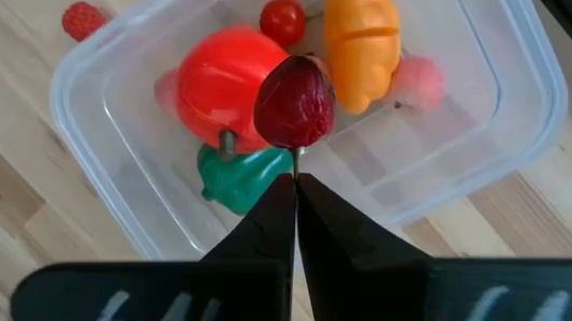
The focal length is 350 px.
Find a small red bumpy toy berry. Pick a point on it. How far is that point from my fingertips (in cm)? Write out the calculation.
Where the fingertips would meet: pixel (299, 187), depth ≈ 10.9 cm
Small red bumpy toy berry: pixel (83, 19), depth ≈ 20.2 cm
Forward = object depth − fingertip depth = 20.2 − 10.9 = 9.3 cm
Right of the fingertips ≈ -11.7 cm
Down from the fingertips ≈ -8.2 cm
Total distance = √(forward² + right² + down²) = √(9.3² + (-11.7)² + (-8.2)²) = 17.0 cm
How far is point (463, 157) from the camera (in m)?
0.21
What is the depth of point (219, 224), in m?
0.24
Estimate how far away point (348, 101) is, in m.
0.17
